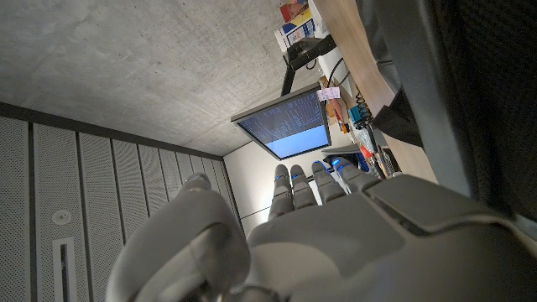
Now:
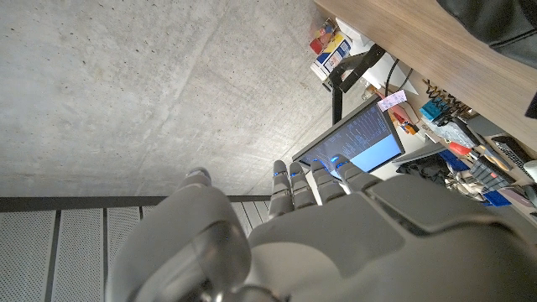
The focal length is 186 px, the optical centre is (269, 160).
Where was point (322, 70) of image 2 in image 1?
[284, 41]
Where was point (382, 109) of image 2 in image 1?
[320, 98]
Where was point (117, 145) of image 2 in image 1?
out of view
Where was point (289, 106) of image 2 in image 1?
[247, 66]
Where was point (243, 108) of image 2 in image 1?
[194, 48]
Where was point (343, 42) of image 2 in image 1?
[310, 20]
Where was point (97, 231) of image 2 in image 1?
out of view
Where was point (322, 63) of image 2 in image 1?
[286, 33]
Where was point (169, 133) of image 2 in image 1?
[87, 41]
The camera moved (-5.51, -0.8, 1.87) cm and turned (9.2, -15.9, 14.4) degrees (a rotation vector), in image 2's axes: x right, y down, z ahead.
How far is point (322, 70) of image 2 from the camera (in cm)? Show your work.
Same point in image 1: (284, 41)
Lens distortion: small, but non-square pixels can throw off triangulation
Depth ≈ 99.4 cm
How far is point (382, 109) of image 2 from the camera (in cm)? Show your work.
Same point in image 1: (320, 98)
Lens distortion: small, but non-square pixels can throw off triangulation
Depth ≈ 64.4 cm
